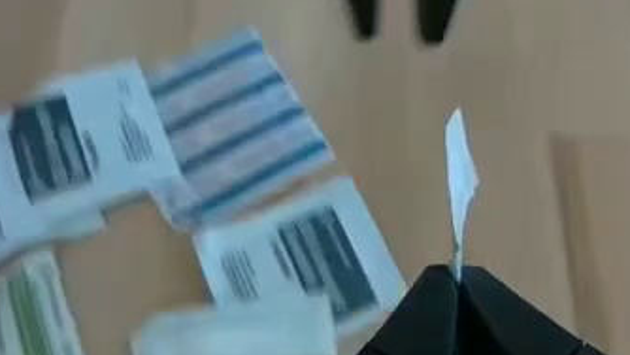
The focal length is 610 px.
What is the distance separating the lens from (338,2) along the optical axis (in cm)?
24.1

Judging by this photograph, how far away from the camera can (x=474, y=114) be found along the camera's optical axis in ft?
0.722

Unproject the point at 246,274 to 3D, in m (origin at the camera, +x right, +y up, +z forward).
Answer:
(-0.021, -0.031, 0.201)

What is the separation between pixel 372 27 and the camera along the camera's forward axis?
12.2 centimetres

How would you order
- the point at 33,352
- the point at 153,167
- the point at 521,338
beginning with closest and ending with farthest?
the point at 521,338, the point at 33,352, the point at 153,167

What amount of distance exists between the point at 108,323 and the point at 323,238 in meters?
0.070

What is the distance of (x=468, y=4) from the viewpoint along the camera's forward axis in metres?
0.238

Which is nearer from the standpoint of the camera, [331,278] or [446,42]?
[331,278]

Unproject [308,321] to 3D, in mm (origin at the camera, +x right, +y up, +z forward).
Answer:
(-1, -45, 194)

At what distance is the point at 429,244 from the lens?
0.203 m

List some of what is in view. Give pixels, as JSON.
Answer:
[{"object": "thin white strip", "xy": [459, 184]}]

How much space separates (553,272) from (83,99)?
17.2 cm

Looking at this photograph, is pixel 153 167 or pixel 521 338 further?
pixel 153 167

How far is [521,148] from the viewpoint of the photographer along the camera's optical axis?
214mm

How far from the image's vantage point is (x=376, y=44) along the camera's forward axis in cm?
23.3

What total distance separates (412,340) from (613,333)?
0.146 meters

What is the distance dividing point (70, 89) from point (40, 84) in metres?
0.011

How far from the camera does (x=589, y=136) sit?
21.5cm
